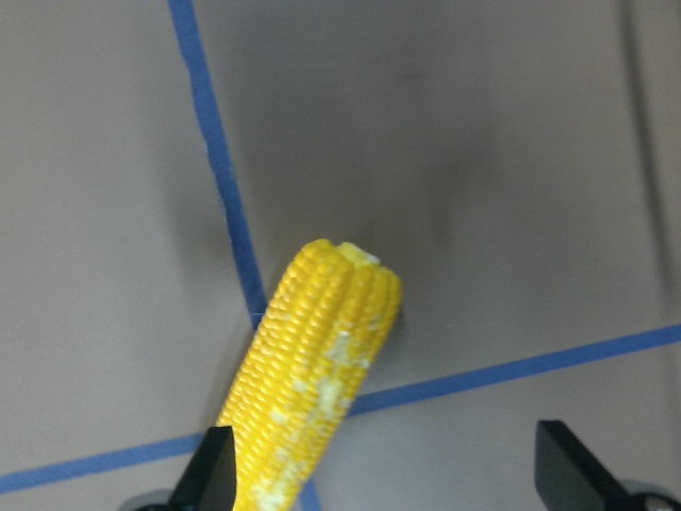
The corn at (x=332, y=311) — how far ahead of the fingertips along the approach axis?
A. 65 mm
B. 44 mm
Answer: B. 44 mm
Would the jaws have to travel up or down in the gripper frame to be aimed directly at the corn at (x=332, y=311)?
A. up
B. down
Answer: A. up
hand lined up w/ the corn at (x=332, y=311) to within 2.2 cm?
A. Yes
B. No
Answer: B. No
